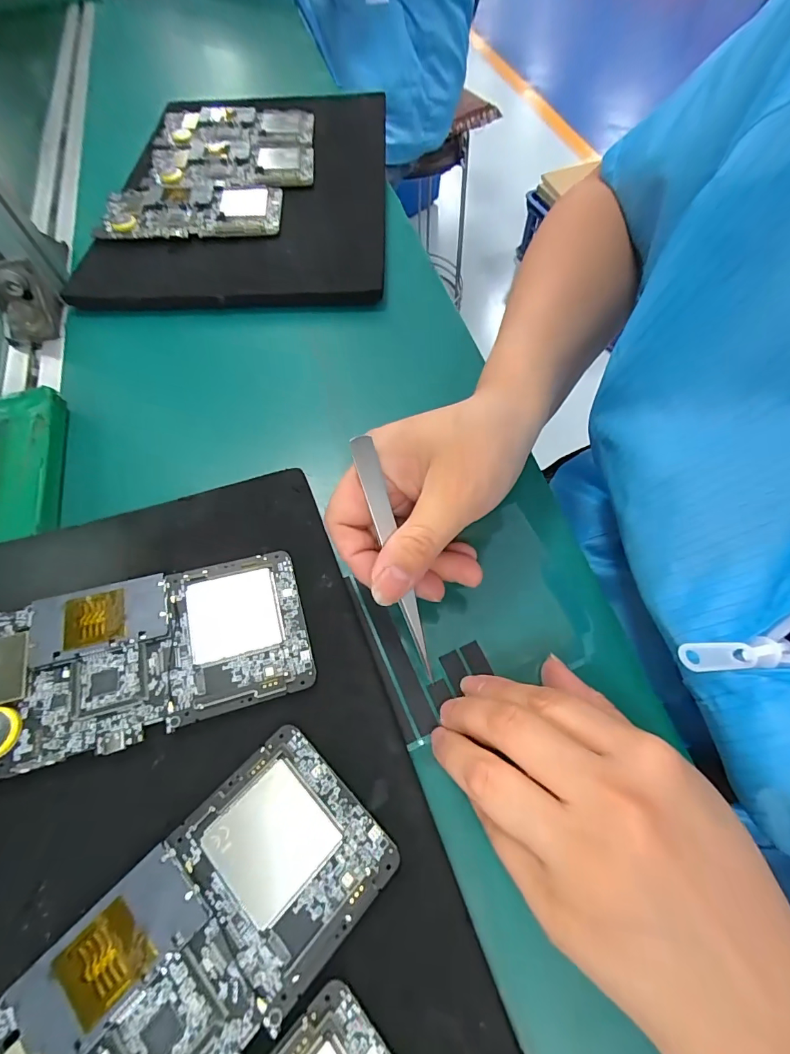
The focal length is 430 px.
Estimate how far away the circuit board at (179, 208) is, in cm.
37.5
